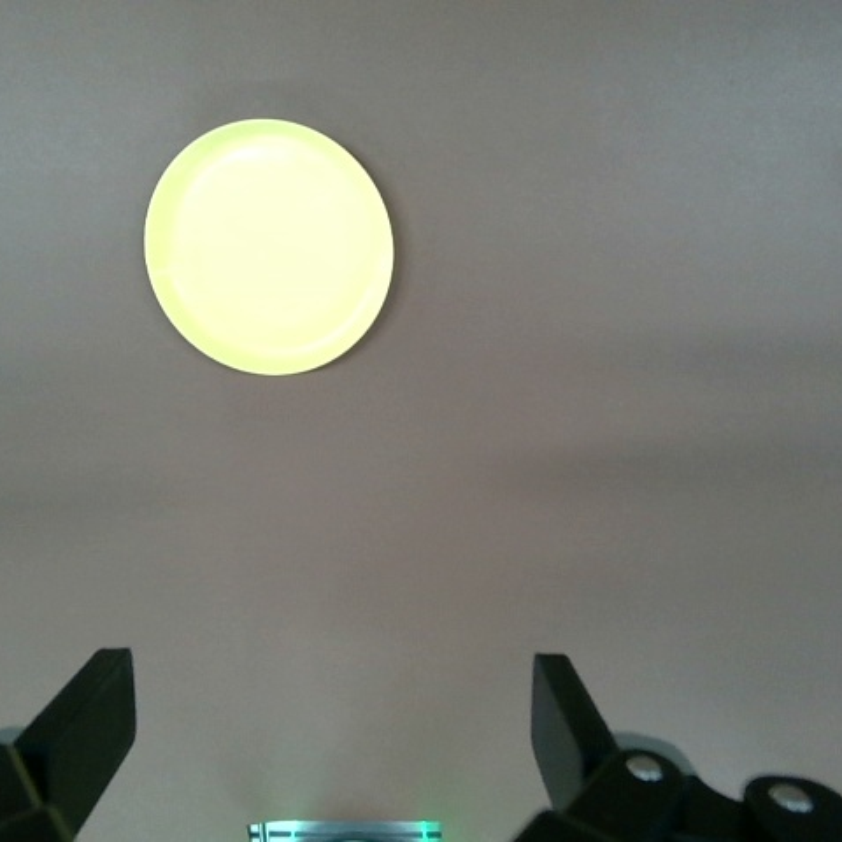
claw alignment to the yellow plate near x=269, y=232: Left: 73 mm, then up: 162 mm
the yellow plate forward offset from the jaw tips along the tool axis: 368 mm
